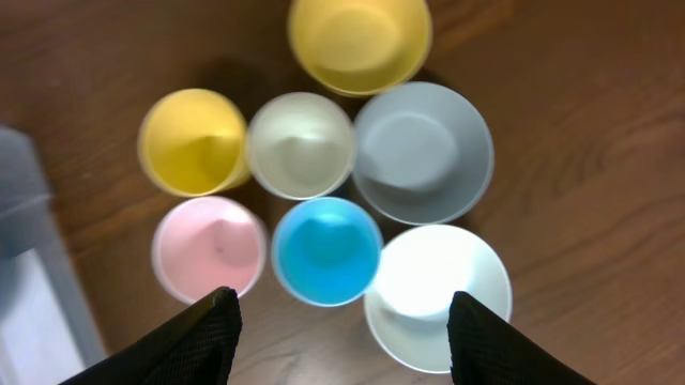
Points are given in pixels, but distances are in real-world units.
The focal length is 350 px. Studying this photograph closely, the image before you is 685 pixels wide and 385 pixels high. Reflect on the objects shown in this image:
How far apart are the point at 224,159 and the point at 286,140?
0.094 meters

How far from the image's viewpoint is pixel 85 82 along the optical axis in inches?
13.16

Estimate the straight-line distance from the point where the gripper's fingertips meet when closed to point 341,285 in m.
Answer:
0.184

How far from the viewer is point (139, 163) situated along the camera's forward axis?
1.084ft

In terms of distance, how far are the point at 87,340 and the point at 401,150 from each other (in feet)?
1.121

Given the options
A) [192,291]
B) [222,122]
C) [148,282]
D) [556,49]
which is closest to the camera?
[192,291]

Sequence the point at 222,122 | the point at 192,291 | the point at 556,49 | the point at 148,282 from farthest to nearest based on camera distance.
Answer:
1. the point at 556,49
2. the point at 148,282
3. the point at 222,122
4. the point at 192,291

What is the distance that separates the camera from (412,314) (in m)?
0.325

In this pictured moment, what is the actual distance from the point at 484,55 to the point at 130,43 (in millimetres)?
351

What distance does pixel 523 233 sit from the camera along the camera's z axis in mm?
332

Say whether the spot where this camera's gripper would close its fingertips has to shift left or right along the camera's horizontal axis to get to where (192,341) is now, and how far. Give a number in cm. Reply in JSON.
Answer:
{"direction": "left", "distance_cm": 3.3}

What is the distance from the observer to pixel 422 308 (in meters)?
0.325

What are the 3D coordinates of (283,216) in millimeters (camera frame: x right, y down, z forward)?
(-53, 24, 329)

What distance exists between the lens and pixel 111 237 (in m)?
0.326

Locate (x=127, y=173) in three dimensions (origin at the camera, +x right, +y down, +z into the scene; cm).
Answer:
(-20.2, -1.7, 33.0)

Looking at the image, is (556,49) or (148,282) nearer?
(148,282)

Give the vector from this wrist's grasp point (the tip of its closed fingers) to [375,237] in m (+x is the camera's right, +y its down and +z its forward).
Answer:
(0.026, -0.001, 0.154)

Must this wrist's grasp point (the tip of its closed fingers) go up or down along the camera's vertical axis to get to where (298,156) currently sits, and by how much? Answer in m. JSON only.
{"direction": "up", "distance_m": 0.061}

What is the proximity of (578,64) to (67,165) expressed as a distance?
510 mm

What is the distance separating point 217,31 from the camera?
34.0 cm

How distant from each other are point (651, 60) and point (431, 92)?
0.243 metres

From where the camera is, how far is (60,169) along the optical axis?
32.9 cm

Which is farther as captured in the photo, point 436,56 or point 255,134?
point 436,56

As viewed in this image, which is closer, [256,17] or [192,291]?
[192,291]

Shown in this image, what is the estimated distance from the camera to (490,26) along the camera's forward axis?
1.142 feet

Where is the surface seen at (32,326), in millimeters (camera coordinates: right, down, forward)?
(-280, 124, 314)

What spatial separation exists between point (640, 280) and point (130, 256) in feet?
1.603
